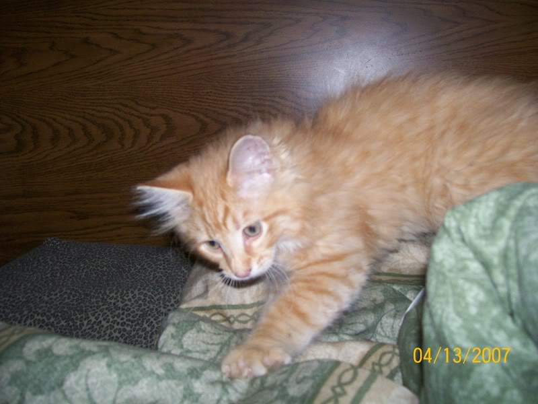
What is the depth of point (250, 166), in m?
0.48
